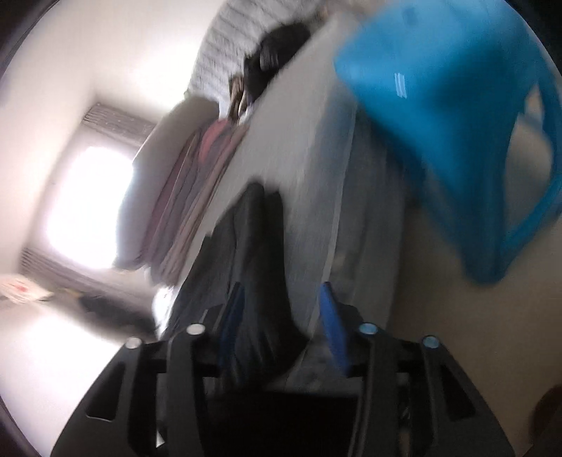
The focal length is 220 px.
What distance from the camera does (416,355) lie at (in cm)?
6.1

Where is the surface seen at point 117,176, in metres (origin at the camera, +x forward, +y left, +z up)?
(2.070, 2.078, 0.720)

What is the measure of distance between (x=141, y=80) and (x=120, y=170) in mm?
1169

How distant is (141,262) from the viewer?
93.9 centimetres

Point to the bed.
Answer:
(302, 148)

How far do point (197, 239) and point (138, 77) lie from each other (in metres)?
2.370

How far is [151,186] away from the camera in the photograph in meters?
0.848

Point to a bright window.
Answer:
(87, 211)

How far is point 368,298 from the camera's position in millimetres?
273

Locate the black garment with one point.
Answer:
(252, 267)

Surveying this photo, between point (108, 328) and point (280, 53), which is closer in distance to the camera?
point (280, 53)

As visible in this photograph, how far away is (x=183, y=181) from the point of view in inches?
35.95

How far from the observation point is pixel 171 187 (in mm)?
906

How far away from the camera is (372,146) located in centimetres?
33.6

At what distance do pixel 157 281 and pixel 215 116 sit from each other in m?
0.904

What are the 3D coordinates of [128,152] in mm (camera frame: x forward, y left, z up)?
(2157, 2033, 1065)

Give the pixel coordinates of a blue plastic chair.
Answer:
(453,127)

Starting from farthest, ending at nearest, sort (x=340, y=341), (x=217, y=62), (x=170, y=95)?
(x=170, y=95)
(x=217, y=62)
(x=340, y=341)

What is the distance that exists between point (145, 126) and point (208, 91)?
4.330 feet

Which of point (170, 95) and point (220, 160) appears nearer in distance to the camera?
point (220, 160)

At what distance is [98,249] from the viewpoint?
1.834 metres
